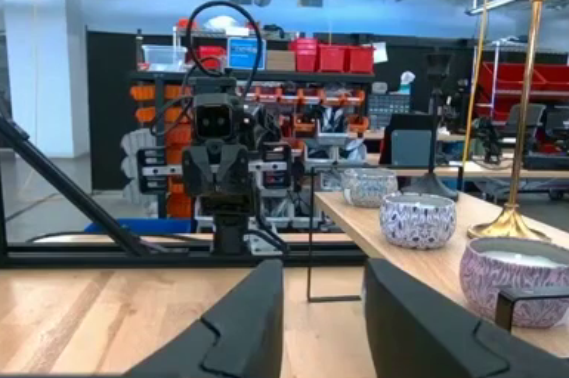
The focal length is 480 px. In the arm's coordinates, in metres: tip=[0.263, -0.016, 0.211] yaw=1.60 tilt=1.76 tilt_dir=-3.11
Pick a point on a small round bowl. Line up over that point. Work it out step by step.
Small round bowl: at (416, 214)
Spot straight below the gripper: below the image
Gap right in the image ≈ 0.100 m
Gap up in the image ≈ 0.260 m
Image right, in the arm's axes = (cos(yaw), sin(yaw)) = (cos(1.60), sin(1.60)) = (-0.029, 1.000)
Image up, in the arm's axes = (-sin(yaw), cos(yaw)) = (-1.000, -0.029)
Move = gap right · image right + gap up · image up = 0.100 · (-0.029, 1.000) + 0.260 · (-1.000, -0.029) = (-0.263, 0.092) m
New position = tip + move = (0.263, -0.016) + (-0.263, 0.092) = (0.000, 0.076) m
Distance to move = √((-0.263)² + 0.092²) = 0.279 m
Lined up to begin with (within 0.02 m)? 0.279 ≥ 0.02, so no
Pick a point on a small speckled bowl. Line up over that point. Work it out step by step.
Small speckled bowl: at (370, 183)
Spot straight below the gripper: below the image
Gap right in the image ≈ 0.092 m
Gap up in the image ≈ 0.404 m
Image right, in the arm's axes = (cos(yaw), sin(yaw)) = (cos(1.60), sin(1.60)) = (-0.029, 1.000)
Image up, in the arm's axes = (-sin(yaw), cos(yaw)) = (-1.000, -0.029)
Move = gap right · image right + gap up · image up = 0.092 · (-0.029, 1.000) + 0.404 · (-1.000, -0.029) = (-0.407, 0.080) m
New position = tip + move = (0.263, -0.016) + (-0.407, 0.080) = (-0.144, 0.064) m
Distance to move = √((-0.407)² + 0.080²) = 0.415 m
Lined up to begin with (within 0.02 m)? 0.415 ≥ 0.02, so no
